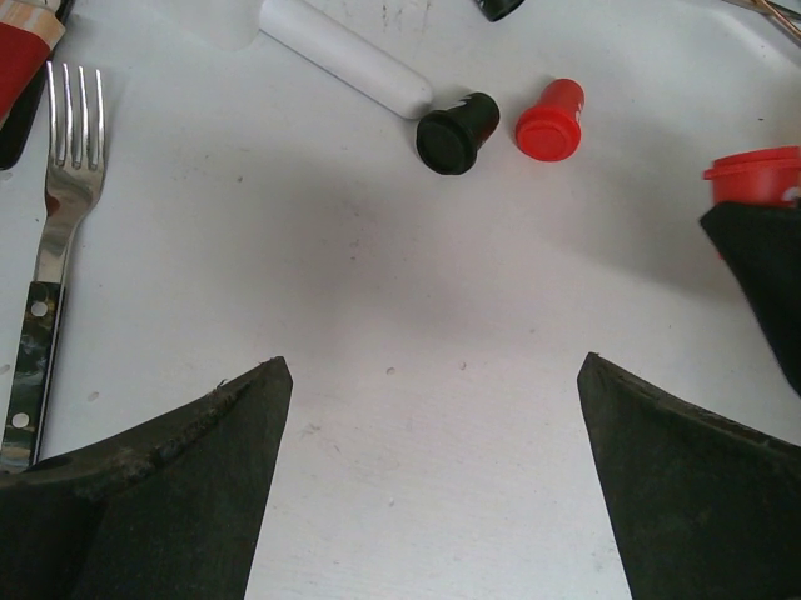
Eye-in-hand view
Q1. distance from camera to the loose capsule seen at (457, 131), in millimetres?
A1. Roughly 247 mm

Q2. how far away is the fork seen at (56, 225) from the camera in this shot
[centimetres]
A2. Roughly 22.1 cm

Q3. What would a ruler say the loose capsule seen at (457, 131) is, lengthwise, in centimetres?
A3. Roughly 4.7 cm

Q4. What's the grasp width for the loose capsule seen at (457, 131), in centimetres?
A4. Roughly 3.0 cm

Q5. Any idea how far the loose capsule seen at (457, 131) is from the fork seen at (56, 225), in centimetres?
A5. Roughly 19.4 cm

